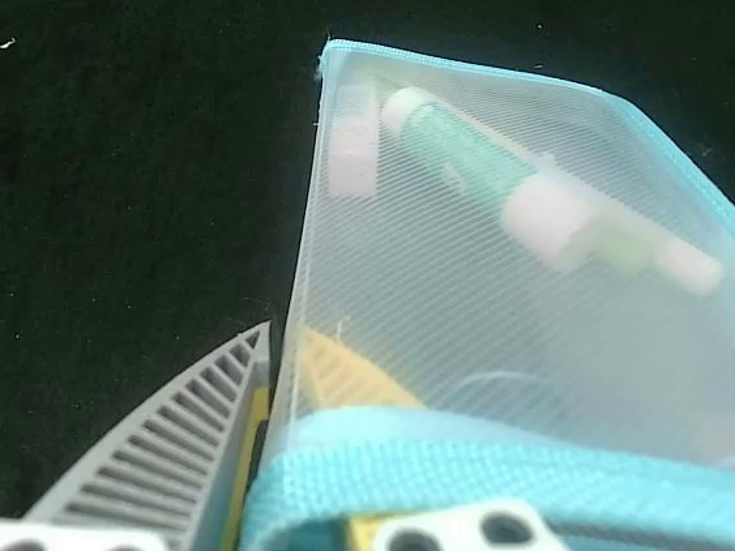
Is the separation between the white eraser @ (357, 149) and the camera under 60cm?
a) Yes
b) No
a)
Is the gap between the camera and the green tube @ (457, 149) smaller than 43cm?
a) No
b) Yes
b)
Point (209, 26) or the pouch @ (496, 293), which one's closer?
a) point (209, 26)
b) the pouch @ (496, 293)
b)
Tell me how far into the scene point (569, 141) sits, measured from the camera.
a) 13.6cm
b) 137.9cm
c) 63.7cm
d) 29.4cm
d)
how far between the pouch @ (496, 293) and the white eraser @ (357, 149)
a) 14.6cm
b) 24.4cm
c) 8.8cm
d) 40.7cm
c)
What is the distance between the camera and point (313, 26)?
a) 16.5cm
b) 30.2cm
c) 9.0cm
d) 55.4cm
b)
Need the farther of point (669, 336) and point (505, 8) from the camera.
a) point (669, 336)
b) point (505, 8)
b)
